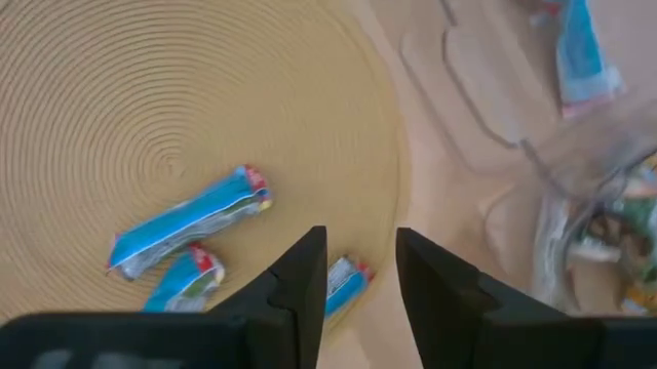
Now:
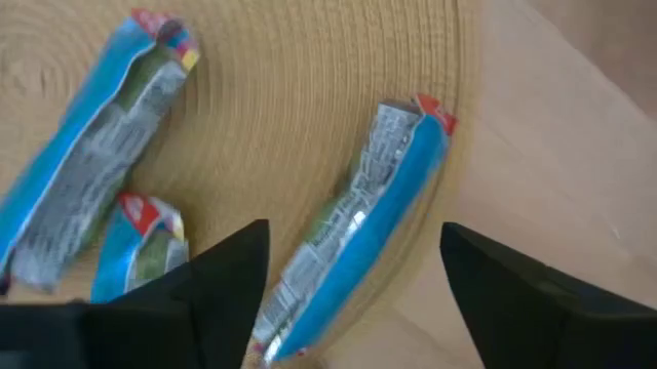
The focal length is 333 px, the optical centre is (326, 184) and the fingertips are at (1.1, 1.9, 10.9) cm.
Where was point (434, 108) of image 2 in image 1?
[365, 268]
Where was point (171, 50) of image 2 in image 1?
[259, 197]
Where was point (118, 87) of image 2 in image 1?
[228, 206]
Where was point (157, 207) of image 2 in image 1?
[212, 260]
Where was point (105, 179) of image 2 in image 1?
[189, 235]
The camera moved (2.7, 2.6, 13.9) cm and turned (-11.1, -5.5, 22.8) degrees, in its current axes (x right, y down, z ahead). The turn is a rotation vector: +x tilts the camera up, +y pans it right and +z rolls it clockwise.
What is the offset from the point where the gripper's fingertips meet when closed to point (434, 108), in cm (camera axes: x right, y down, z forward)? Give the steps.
In image 1: (365, 268)
Lens distortion: small
Corrected for the turn = (365, 268) rotated by (11.1, 5.5, -22.8) degrees = (413, 177)
Disparity in y = 177 - 108 = 69 px
Pixels from centre = 177 - 184 = -7 px
Depth = (focal length * move down - pixels from centre * move ahead) / disparity = (333 * 2.6 - (-7) * 13.9) / 69 = (865.8 - (-97.3)) / 69 = 963.1 / 69 = 14.0 cm
Right of the camera = (x - centre x) * depth / focal length = (434 - 326) * 14.0 / 333 = 4.5 cm
Down from the camera = (y - centre y) * depth / focal length = (108 - 184) * 14.0 / 333 = -3.2 cm
Offset = (right, down, depth) - fingertips = (4.5, -3.2, 14.0) - (1.1, 1.9, 10.9) = (3.4, -5.1, 3.1) cm
Between the fingers? no
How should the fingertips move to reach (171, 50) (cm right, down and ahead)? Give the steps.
In image 1: (259, 197)
Lens distortion: small
Corrected for the turn = (259, 197) rotated by (11.1, 5.5, -22.8) degrees = (288, 153)
Disparity in x = 288 - 171 = 117 px
Pixels from centre = 288 - 326 = -38 px
Depth = (focal length * move right - pixels from centre * move ahead) / disparity = (333 * 2.7 - (-38) * 13.9) / 117 = (899.1 - (-528.2)) / 117 = 1427.3 / 117 = 12.2 cm
Right of the camera = (x - centre x) * depth / focal length = (171 - 326) * 12.2 / 333 = -5.7 cm
Down from the camera = (y - centre y) * depth / focal length = (50 - 184) * 12.2 / 333 = -4.9 cm
Offset = (right, down, depth) - fingertips = (-5.7, -4.9, 12.2) - (1.1, 1.9, 10.9) = (-6.8, -6.8, 1.3) cm
Between the fingers? no
